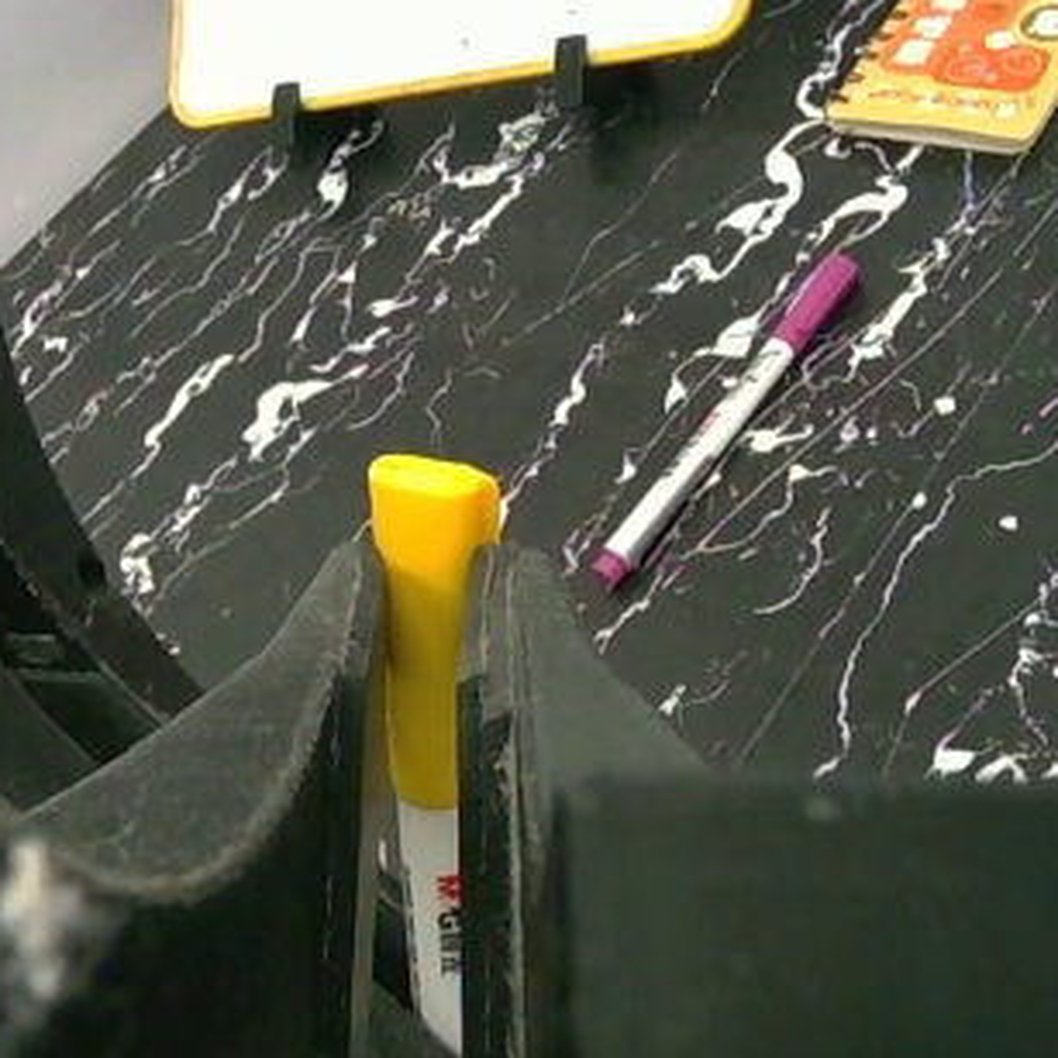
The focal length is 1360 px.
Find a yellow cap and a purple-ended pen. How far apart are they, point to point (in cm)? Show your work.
Yellow cap: pixel (435, 511), depth: about 14.1 cm
Purple-ended pen: pixel (828, 287), depth: about 45.0 cm
Offset across the image: about 12.5 cm
Depth offset = 45.0 - 14.1 = 30.9 cm
Straight-line distance = sqrt(offset across the image^2 + depth offset^2) = sqrt(12.5^2 + 30.9^2) = 33.3 cm
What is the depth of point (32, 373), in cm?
63.3
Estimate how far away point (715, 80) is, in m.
0.568
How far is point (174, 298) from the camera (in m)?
0.626
